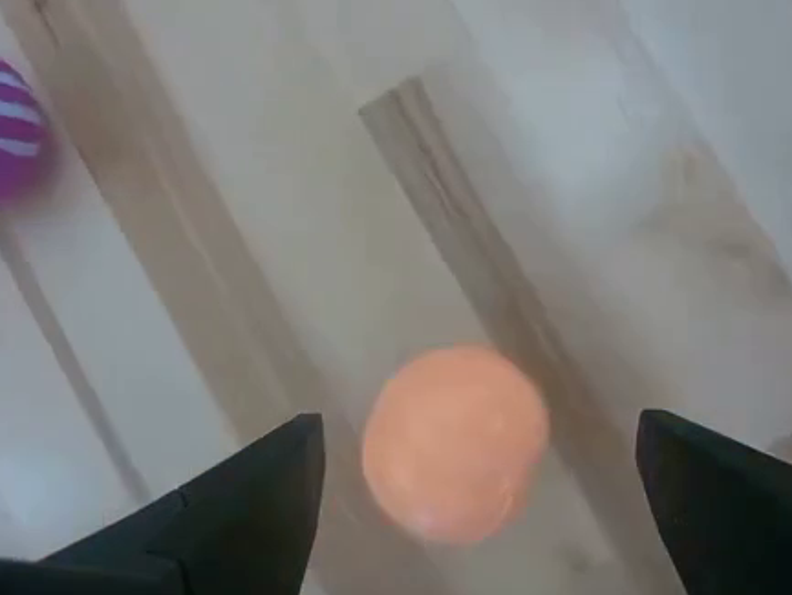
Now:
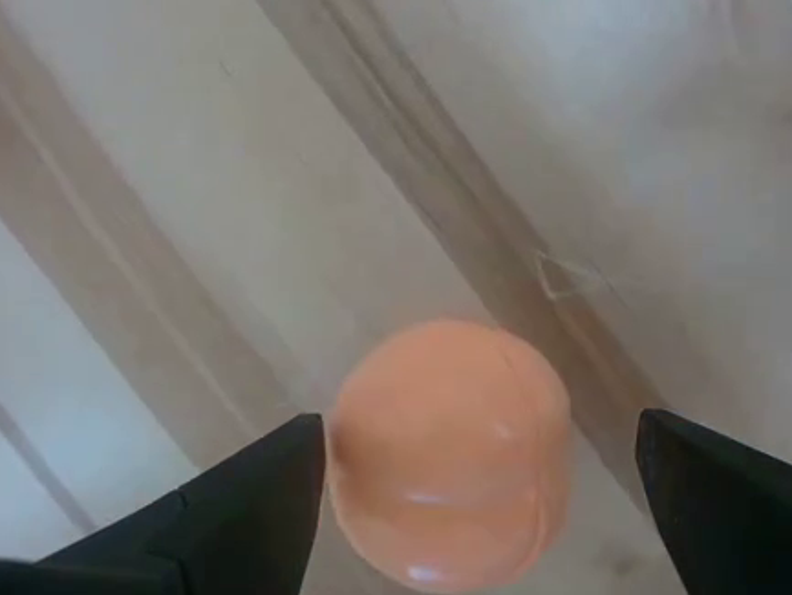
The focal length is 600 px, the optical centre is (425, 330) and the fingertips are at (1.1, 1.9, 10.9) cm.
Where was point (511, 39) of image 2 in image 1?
[536, 166]
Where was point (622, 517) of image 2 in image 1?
[579, 525]
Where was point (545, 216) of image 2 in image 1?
[547, 290]
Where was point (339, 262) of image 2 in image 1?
[390, 303]
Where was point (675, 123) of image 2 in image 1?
[643, 239]
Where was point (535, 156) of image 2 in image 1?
[544, 247]
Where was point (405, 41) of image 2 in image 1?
[460, 155]
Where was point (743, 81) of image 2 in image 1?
[688, 216]
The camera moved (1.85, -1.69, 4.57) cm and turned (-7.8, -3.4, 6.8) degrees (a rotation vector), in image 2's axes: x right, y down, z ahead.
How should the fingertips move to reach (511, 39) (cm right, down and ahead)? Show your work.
Same point in image 1: (536, 166)
Lens distortion: small
With the camera's turn undone = (536, 166) rotated by (7.8, 3.4, -6.8) degrees = (553, 56)
Shift in x = 553 - 511 = 42 px
Pixels from centre = 553 - 425 = 128 px
Depth = (focal length · move right - pixels from centre · move ahead) / shift = (600 · 1.85 - 128 · 4.57) / 42 = (1110 - 584.96) / 42 = 525.04 / 42 = 12.5 cm
Right of the camera = (x - centre x) · depth / focal length = (511 - 425) · 12.5 / 600 = 1.8 cm
Down from the camera = (y - centre y) · depth / focal length = (39 - 330) · 12.5 / 600 = -6.1 cm
Offset = (right, down, depth) - fingertips = (1.8, -6.1, 12.5) - (1.1, 1.9, 10.9) = (0.7, -8.0, 1.6) cm
Between the fingers? no
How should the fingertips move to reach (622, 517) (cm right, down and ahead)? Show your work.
Same point in image 1: (579, 525)
Lens distortion: small
With the camera's turn undone = (579, 525) rotated by (7.8, 3.4, -6.8) degrees = (629, 420)
Shift in y = 420 - 517 = -97 px
Pixels from centre = 420 - 330 = 90 px
Depth = (focal length · move down - pixels from centre · move ahead) / shift = (600 · (-1.69) - 90 · 4.57) / (-97) = (-1014 - 411.3) / (-97) = -1425.3 / (-97) = 14.7 cm
Right of the camera = (x - centre x) · depth / focal length = (622 - 425) · 14.7 / 600 = 4.8 cm
Down from the camera = (y - centre y) · depth / focal length = (517 - 330) · 14.7 / 600 = 4.6 cm
Offset = (right, down, depth) - fingertips = (4.8, 4.6, 14.7) - (1.1, 1.9, 10.9) = (3.7, 2.7, 3.8) cm
Between the fingers? no
